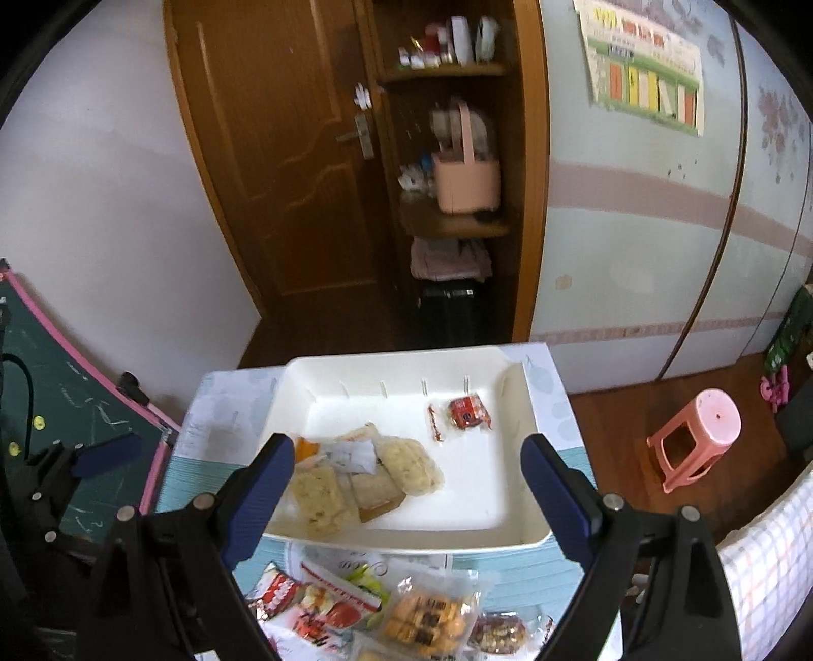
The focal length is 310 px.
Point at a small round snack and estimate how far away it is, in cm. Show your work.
Pixel: (468, 411)
Edge pixels: (448, 413), (487, 410)
Apparent span = sqrt((487 - 448)**2 + (413 - 410)**2) = 39 px
Real span ~ 5.1 cm
Depth = focal length * real span / apparent span = 310 * 5.1 / 39 = 40.5 cm
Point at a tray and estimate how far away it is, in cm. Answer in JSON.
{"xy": [513, 539], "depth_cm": 28.5}
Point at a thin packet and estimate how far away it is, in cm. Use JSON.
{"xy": [435, 423], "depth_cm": 41.4}
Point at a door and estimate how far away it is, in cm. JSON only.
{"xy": [285, 168], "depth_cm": 109.9}
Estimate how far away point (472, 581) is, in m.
0.238
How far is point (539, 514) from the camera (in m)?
0.252
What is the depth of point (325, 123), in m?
0.968
